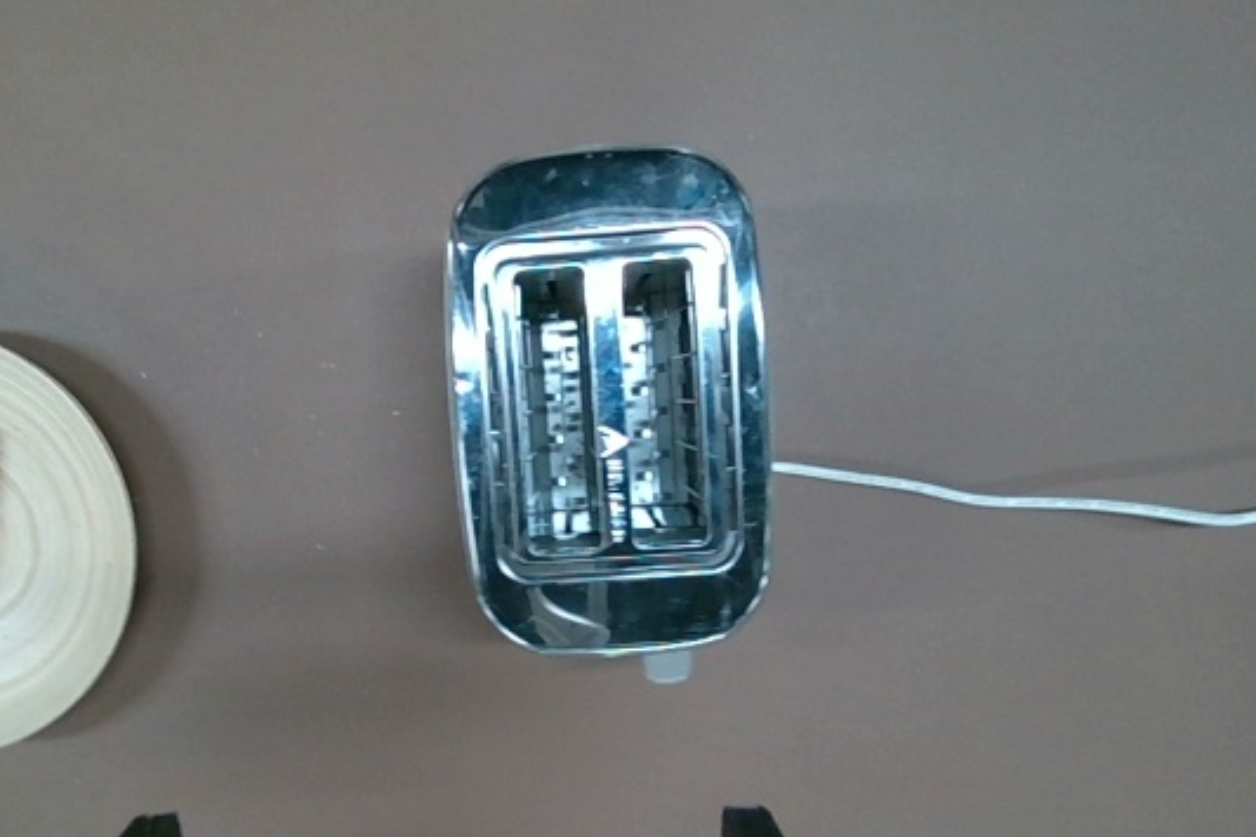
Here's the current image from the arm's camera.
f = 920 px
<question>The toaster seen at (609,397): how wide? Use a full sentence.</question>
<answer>To fit around the toaster seen at (609,397), the fingers should spread 15.4 centimeters.</answer>
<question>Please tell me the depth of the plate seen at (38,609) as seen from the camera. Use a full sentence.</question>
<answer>Seen from the camera, the plate seen at (38,609) lies at a depth of 64.6 centimeters.</answer>
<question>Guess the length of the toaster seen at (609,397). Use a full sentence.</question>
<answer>The actual length of the toaster seen at (609,397) is close to 24.4 centimeters.</answer>
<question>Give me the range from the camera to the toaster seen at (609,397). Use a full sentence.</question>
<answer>Seen from the camera, the toaster seen at (609,397) lies at a depth of 44.7 centimeters.</answer>
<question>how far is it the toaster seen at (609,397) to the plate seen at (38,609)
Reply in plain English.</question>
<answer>Straight-line distance, the toaster seen at (609,397) to the plate seen at (38,609): 45.2 centimeters.</answer>
